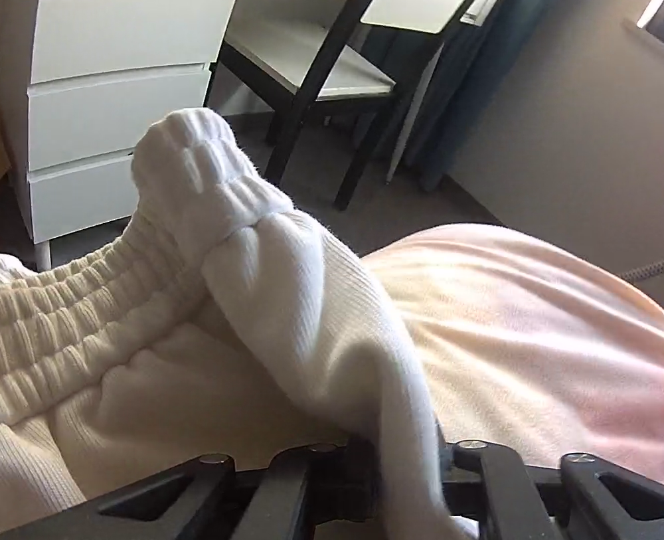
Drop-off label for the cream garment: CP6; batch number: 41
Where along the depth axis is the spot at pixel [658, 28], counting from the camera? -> Approximately 109.2 cm.
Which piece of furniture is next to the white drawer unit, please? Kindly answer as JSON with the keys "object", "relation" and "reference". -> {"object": "chair", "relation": "next to", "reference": "white drawer unit"}
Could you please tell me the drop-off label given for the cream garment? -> CP6
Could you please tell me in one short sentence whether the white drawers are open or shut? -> The white drawers are shut.
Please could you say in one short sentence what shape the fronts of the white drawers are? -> The drawer fronts are rectangular.
